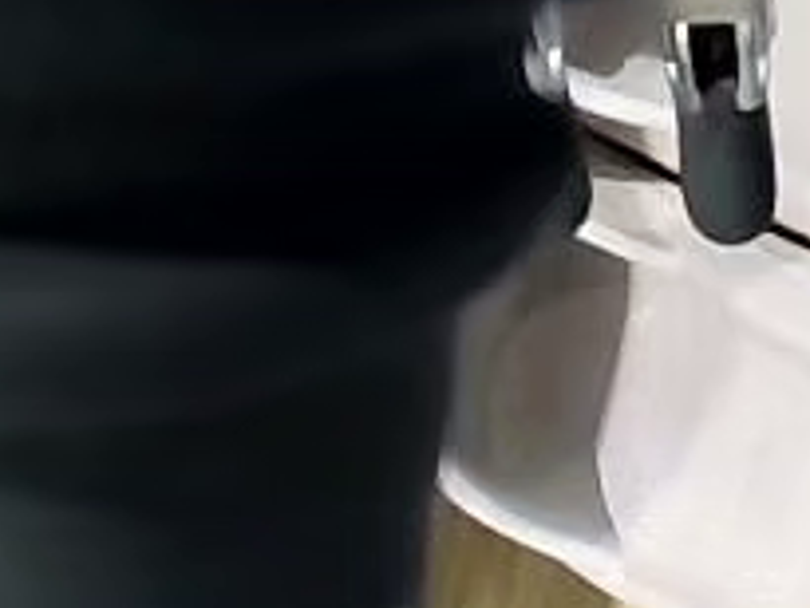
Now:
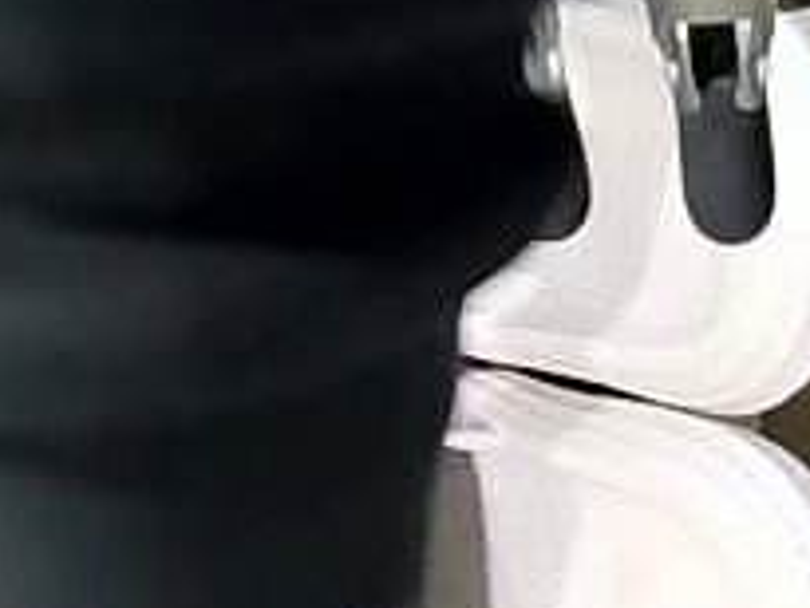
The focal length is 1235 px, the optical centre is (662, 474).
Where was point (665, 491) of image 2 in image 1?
out of view
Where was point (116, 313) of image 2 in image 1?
on the gripper
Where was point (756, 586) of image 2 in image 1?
out of view
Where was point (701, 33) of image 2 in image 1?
on the gripper
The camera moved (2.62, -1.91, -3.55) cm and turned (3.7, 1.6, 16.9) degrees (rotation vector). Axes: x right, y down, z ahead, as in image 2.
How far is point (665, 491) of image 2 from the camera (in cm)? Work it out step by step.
In image 1: out of view, so can't triangulate
Estimated depth: about 31.1 cm
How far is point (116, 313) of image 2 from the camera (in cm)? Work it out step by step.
In image 1: it moves with the camera, so can't triangulate
Estimated depth: about 5.3 cm
